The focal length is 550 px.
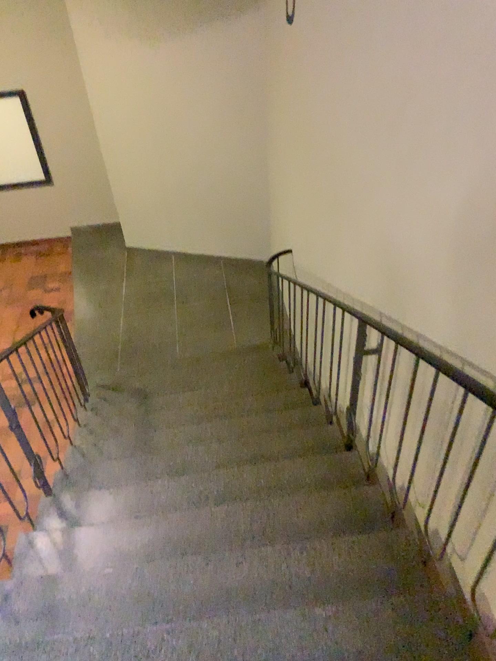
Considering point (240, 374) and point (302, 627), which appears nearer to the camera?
point (302, 627)

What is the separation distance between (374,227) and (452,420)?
0.98m

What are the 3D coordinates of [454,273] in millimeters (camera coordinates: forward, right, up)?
(1723, 653, 156)

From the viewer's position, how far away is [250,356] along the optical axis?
15.6 ft

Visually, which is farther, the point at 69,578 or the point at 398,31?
the point at 69,578

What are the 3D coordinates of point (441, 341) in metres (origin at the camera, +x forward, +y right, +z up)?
(1.88, 0.67, -0.06)

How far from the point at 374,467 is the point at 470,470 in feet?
3.44

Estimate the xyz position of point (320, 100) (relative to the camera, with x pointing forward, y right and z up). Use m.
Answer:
(3.12, 0.42, 1.27)

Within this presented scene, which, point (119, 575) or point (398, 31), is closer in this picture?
point (398, 31)

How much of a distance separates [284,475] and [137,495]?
0.74 m

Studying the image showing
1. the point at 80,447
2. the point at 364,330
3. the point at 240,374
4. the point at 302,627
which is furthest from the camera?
the point at 240,374

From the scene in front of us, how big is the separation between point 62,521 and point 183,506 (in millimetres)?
551

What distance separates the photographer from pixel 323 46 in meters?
2.90

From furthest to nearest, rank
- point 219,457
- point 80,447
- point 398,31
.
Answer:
1. point 80,447
2. point 219,457
3. point 398,31

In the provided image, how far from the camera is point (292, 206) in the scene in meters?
4.53

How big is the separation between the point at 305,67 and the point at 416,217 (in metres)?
1.87

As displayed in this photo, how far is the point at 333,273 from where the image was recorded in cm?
339

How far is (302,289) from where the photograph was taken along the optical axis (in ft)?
12.3

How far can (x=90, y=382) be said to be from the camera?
460 cm

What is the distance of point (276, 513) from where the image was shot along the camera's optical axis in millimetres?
2400

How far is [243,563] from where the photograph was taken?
2084 mm

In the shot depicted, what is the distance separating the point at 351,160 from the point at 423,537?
1.74 m

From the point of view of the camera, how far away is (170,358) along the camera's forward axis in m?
4.94
